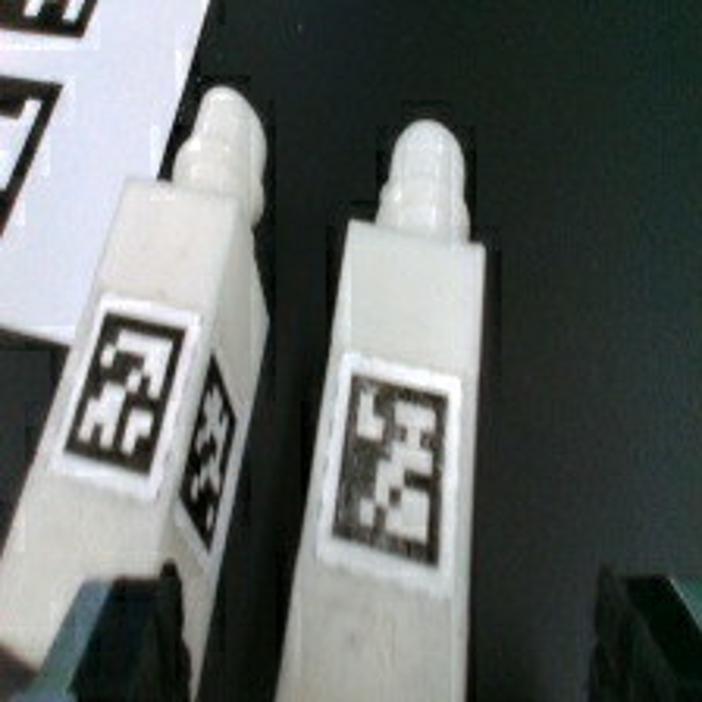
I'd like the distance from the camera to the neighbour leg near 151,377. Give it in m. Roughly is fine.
0.10 m
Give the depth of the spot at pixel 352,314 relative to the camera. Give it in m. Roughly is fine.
0.10 m
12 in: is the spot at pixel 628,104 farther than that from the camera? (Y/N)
N
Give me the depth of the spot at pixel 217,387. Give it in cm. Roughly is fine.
11 cm
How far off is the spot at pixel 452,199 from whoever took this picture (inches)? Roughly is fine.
5 in
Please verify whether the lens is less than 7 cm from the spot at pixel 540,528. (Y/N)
N
